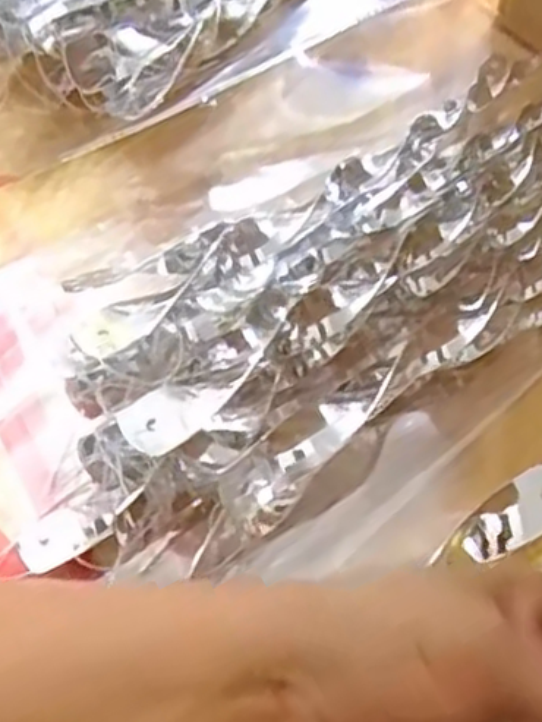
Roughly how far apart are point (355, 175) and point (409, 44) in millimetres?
126

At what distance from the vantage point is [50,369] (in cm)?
40.1

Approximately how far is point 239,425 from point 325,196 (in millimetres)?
107

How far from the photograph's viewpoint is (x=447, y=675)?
0.203 meters

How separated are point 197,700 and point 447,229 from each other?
232 millimetres

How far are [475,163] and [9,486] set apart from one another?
0.260m

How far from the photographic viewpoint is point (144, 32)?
1.465ft

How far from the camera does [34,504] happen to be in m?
0.368

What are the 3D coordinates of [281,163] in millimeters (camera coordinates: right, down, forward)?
(6, -101, 467)

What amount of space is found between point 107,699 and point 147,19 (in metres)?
0.324

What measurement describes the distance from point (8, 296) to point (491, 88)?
0.259m

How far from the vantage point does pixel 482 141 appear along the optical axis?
0.440 metres

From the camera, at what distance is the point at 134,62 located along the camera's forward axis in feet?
1.462

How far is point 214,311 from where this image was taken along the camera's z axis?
380mm

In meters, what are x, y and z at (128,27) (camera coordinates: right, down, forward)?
(-0.068, -0.159, 0.440)

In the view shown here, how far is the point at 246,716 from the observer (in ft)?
0.773

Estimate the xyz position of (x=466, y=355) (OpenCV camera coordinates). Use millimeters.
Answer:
(85, -2, 390)

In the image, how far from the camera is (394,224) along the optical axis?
15.68 inches
